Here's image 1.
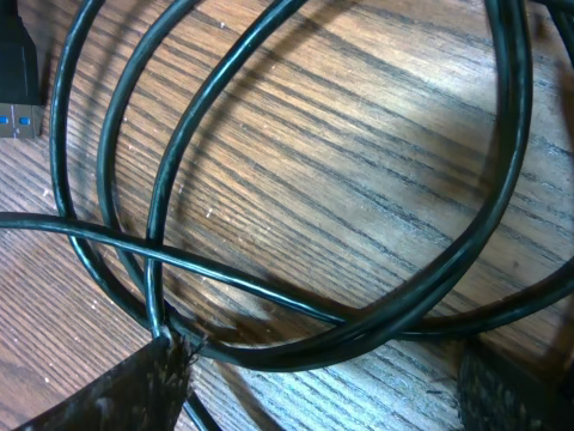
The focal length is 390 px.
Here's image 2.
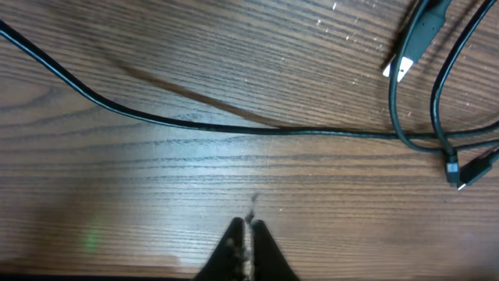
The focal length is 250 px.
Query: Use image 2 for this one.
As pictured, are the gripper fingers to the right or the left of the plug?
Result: Left.
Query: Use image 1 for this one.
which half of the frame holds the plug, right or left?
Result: Left.
